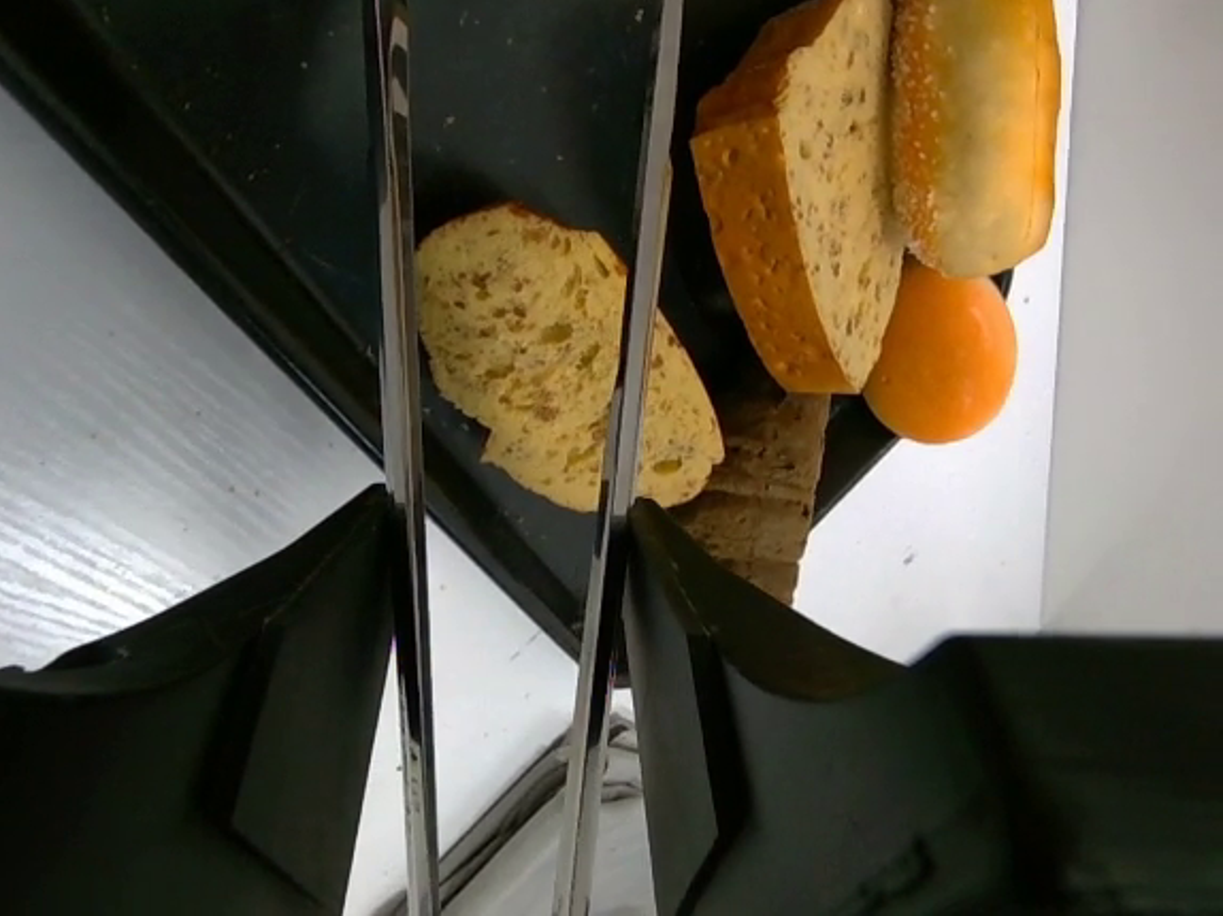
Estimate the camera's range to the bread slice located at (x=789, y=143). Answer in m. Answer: 0.188
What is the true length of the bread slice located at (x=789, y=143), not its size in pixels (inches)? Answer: 4.1
